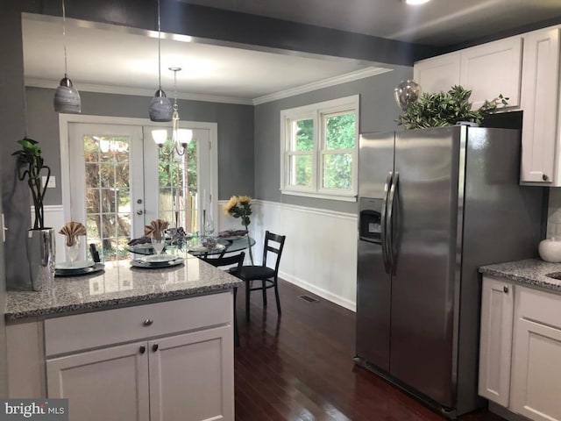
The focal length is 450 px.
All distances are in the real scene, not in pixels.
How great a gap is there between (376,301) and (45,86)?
168 inches

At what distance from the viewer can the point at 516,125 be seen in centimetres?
293

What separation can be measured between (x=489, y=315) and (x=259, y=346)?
5.90ft

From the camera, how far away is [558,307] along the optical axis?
2293 mm

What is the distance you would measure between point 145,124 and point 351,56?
10.7 feet

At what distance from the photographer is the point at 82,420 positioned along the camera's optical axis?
6.70 ft

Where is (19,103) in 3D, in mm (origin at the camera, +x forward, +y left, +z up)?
(2188, 1276, 521)

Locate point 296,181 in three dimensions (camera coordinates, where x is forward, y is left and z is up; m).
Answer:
(5.60, -0.20, 0.37)

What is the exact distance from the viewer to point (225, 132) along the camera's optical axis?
20.0 feet

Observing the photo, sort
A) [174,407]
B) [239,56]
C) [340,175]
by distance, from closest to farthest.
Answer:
[174,407] → [239,56] → [340,175]

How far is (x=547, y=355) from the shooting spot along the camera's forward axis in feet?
7.73

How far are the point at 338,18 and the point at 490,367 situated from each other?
2307 millimetres

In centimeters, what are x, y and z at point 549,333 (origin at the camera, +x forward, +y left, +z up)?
(234, -141, -65)

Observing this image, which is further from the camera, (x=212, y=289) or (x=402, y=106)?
(x=402, y=106)

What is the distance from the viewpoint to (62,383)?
1.98 metres

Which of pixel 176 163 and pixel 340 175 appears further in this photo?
pixel 176 163

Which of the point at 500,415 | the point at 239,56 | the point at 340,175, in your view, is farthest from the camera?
the point at 340,175

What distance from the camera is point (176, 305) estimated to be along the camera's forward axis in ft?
7.16

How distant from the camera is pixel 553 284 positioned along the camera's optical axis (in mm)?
2293

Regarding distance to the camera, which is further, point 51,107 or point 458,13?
point 51,107

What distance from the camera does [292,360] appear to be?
341 cm

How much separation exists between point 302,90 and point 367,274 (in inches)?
111

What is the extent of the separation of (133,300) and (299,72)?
3.06m
